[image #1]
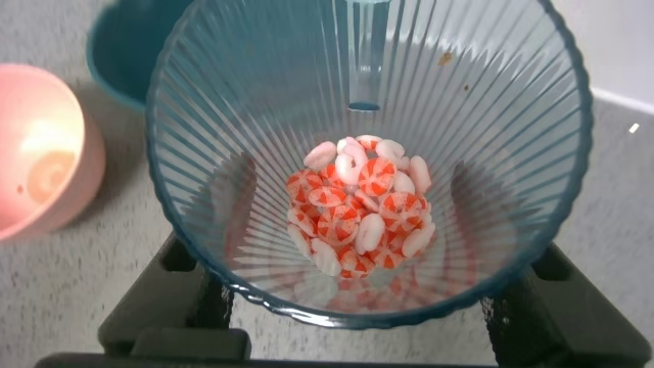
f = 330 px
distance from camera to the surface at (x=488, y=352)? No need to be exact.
The camera is 27 cm from the surface at (x=488, y=352).
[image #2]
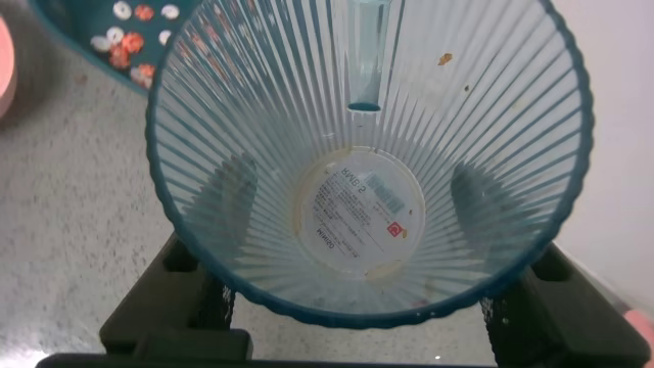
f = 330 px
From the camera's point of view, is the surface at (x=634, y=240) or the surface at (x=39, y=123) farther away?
I think the surface at (x=634, y=240).
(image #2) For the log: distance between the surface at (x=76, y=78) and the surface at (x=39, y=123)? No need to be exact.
It comes to 6 cm.
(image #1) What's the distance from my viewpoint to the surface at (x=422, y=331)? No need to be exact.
The depth is 28 cm.
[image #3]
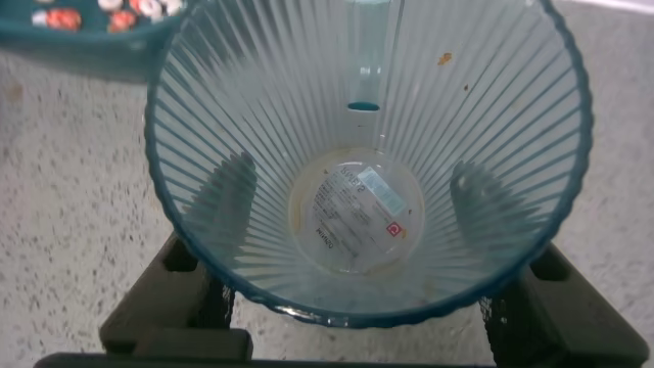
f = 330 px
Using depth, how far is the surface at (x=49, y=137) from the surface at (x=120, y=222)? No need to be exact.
I'd say 8 cm.
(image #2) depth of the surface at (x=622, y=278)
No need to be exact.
I'd estimate 60 cm.
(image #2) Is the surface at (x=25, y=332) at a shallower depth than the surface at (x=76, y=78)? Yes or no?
yes
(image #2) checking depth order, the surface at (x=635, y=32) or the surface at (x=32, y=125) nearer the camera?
The surface at (x=32, y=125), by the look of it.
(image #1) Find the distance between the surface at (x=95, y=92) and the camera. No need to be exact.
The surface at (x=95, y=92) sits about 34 cm away.
